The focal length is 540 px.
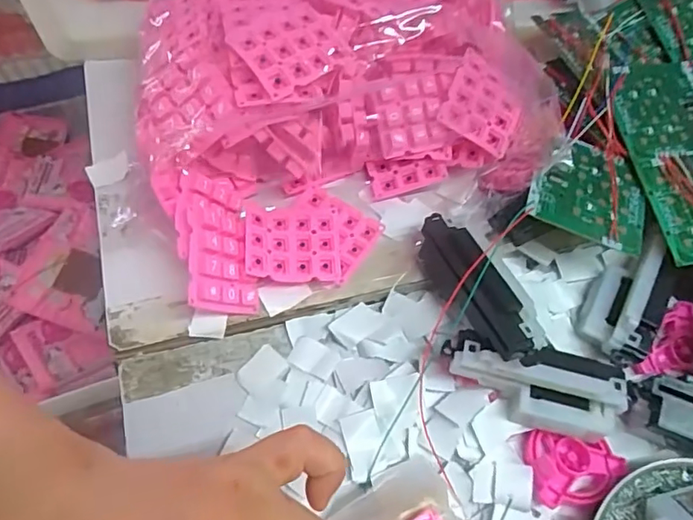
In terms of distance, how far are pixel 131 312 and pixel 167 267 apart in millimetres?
35

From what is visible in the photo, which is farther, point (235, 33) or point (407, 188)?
point (407, 188)

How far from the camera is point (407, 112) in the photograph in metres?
0.352

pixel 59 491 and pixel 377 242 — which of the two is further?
pixel 377 242

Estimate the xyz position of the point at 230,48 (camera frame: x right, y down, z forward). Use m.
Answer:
(-0.067, -0.121, 0.313)

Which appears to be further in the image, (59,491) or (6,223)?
(6,223)

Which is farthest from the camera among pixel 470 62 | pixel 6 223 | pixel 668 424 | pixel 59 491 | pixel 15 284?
pixel 6 223

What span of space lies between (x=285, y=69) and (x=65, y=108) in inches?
43.67

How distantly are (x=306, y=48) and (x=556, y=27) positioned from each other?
0.646 ft

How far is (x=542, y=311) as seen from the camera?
0.351 meters

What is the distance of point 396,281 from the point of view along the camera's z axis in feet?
1.136

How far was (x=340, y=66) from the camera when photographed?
1.046ft

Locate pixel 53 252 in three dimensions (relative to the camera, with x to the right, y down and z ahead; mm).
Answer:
(-497, -13, 922)

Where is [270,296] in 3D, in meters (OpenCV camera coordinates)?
(-0.047, 0.022, 0.338)

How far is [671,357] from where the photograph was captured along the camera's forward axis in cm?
34.0

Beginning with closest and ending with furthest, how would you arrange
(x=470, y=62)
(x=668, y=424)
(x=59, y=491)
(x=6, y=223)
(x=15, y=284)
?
(x=59, y=491), (x=668, y=424), (x=470, y=62), (x=15, y=284), (x=6, y=223)

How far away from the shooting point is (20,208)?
102.1 centimetres

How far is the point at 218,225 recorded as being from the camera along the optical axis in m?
0.317

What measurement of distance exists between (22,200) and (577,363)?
1.059m

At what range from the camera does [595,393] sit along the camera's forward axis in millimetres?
295

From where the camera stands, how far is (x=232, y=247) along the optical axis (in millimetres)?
324

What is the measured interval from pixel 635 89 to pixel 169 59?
30.9 centimetres

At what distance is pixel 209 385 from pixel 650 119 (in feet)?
1.102
